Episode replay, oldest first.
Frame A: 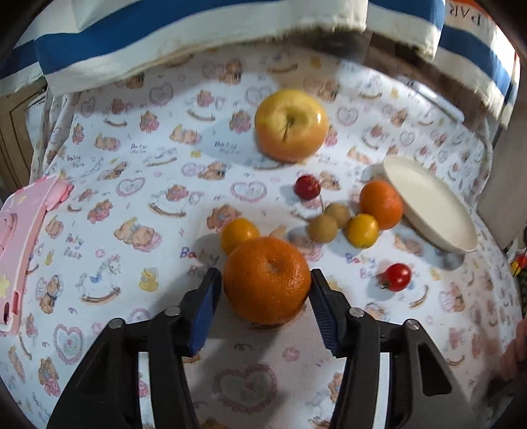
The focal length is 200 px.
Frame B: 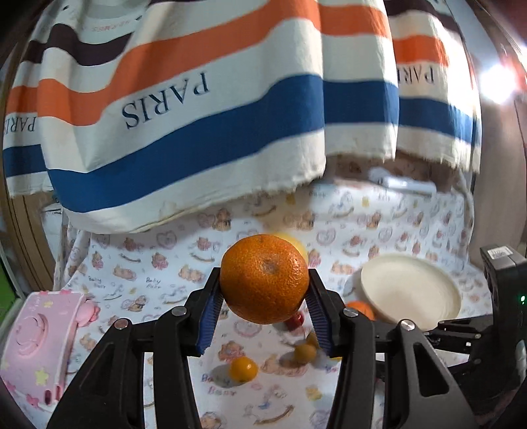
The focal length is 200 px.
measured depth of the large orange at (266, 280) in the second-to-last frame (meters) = 0.093
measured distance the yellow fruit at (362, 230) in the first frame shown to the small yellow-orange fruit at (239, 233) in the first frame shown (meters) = 0.099
